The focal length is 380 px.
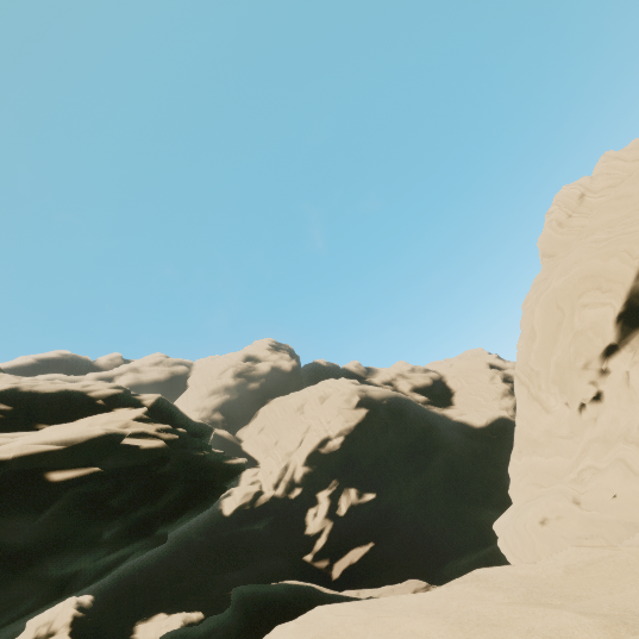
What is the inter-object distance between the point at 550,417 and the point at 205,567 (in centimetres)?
4225

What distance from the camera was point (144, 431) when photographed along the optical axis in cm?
1183

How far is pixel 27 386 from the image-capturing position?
15.6 meters

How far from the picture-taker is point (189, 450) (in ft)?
40.3

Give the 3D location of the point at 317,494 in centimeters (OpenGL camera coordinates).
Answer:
(-23, -2546, -5399)

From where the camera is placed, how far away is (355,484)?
178 ft

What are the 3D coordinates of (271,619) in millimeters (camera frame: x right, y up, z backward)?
(-2251, -14452, -17766)

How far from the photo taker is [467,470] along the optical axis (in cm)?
6587

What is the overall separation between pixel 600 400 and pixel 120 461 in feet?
106

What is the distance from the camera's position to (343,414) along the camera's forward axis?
2416 inches

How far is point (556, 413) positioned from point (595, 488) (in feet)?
23.0

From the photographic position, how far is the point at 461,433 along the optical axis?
2932 inches

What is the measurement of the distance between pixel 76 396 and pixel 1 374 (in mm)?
5693

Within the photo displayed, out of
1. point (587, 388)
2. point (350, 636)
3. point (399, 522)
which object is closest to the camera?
point (350, 636)

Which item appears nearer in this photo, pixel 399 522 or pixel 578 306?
pixel 578 306

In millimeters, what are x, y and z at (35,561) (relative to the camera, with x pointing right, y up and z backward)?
(-6511, -5585, -8825)

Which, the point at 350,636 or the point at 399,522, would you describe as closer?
the point at 350,636

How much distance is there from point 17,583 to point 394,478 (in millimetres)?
54952

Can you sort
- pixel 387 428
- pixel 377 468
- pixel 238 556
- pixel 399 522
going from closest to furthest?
1. pixel 238 556
2. pixel 399 522
3. pixel 377 468
4. pixel 387 428

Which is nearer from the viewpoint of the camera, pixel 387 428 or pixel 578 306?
pixel 578 306

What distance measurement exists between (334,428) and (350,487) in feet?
29.0

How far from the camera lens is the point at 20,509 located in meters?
8.32

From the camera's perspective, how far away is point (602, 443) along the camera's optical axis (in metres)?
27.1
